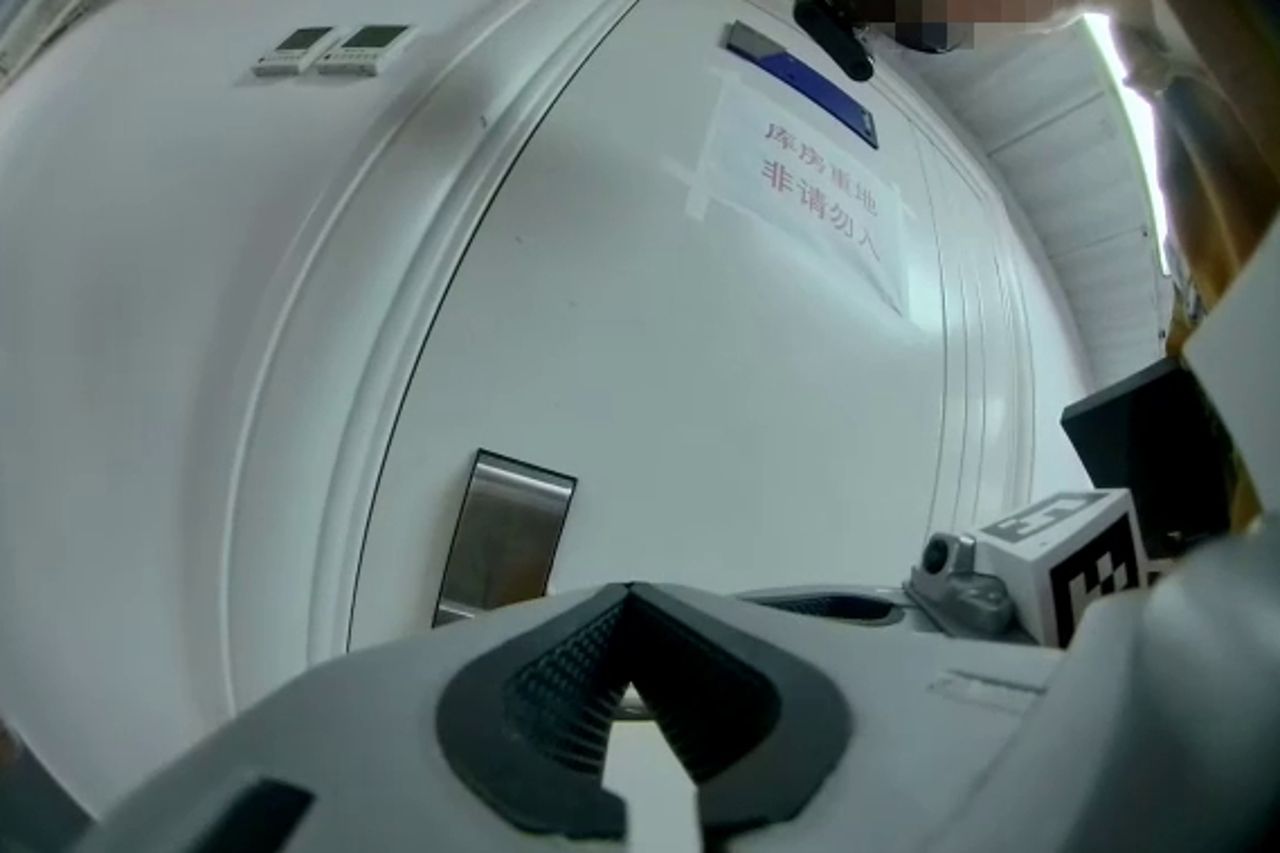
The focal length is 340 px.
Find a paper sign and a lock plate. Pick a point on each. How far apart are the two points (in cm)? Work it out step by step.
Paper sign: pixel (813, 190), depth ≈ 30.9 cm
Lock plate: pixel (502, 539), depth ≈ 20.8 cm
Gap across the image ≈ 45.4 cm
Depth gap = 30.9 − 20.8 = 10.1 cm
Distance = √(gap across the image² + depth gap²) = √(45.4² + 10.1²) = 46.5 cm
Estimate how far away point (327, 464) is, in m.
0.177
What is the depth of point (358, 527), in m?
0.186
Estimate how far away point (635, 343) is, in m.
0.244
